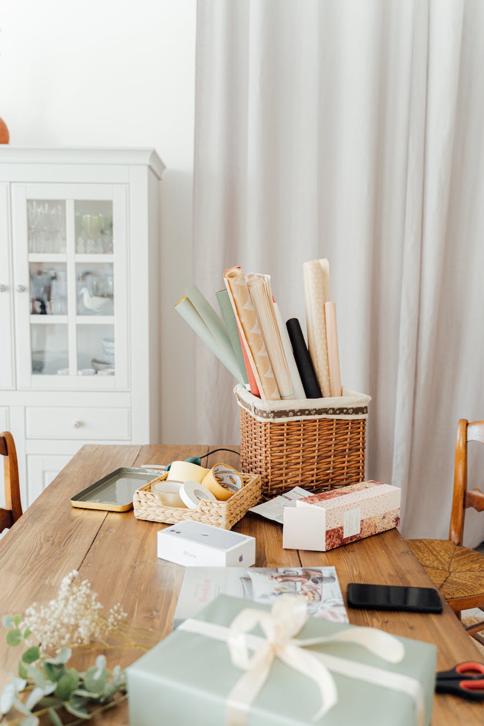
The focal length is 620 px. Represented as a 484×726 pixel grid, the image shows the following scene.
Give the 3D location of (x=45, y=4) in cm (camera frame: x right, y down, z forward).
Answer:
(-82, -149, 260)

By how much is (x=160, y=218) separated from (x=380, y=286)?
3.26 ft

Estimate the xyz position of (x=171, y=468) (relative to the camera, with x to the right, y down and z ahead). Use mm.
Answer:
(-143, 214, 1264)

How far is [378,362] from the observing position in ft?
8.74

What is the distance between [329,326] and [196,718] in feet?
3.03

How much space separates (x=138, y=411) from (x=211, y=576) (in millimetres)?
1547

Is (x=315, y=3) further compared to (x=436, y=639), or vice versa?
(x=315, y=3)

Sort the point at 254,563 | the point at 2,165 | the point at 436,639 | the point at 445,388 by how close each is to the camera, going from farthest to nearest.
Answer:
the point at 445,388 → the point at 2,165 → the point at 254,563 → the point at 436,639

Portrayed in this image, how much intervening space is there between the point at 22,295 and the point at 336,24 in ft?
5.43

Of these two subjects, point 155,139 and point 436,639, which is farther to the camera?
point 155,139

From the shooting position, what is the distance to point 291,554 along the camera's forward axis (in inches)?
40.3

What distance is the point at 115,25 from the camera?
262cm

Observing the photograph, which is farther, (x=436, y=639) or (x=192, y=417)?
(x=192, y=417)

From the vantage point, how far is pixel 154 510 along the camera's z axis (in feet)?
3.74

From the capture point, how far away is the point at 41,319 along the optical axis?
2.37 metres

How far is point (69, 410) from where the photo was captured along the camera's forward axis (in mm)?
2387

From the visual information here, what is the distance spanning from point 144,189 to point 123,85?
66cm

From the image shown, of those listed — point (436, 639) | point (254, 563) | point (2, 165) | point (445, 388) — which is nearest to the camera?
point (436, 639)

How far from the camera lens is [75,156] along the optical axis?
7.48 ft

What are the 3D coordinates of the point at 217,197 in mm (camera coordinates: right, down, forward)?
(-100, -668, 2527)

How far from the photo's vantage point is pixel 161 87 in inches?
104

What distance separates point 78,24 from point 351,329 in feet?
5.61

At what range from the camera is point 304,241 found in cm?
258
